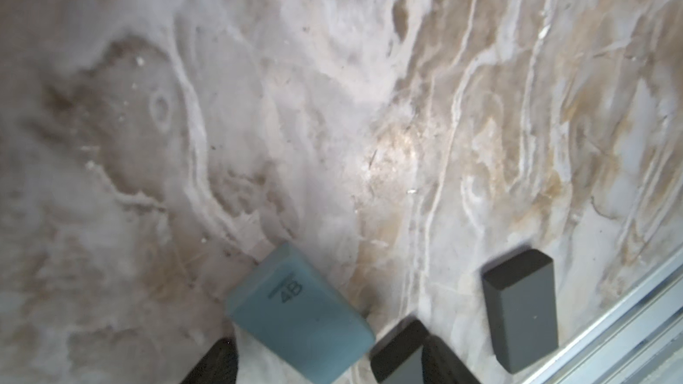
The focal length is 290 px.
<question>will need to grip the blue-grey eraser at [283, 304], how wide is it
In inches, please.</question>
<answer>1.0 in.</answer>
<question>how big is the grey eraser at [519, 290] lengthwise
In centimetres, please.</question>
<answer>4.5 cm.</answer>
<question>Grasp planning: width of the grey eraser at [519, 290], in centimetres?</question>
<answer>2.6 cm.</answer>
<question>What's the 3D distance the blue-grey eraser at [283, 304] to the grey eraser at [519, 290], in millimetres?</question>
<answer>86 mm.</answer>
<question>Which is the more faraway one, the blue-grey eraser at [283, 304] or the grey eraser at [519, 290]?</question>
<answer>The grey eraser.</answer>
